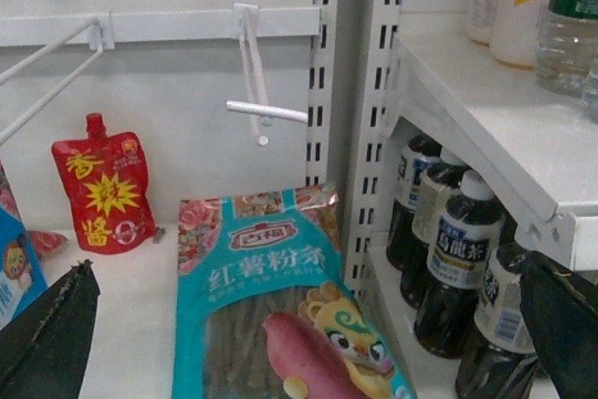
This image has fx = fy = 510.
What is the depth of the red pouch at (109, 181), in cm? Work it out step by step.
Real span ≈ 9.4 cm
Edges: (66, 194), (147, 171)
Span in pixels = sqrt((147 - 66)^2 + (194 - 171)^2) = 84 px
Depth = focal length * real span / span in pixels = 510 * 9.4 / 84 = 57.1 cm
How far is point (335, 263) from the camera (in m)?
0.551
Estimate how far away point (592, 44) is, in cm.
37.9
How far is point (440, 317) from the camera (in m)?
0.527
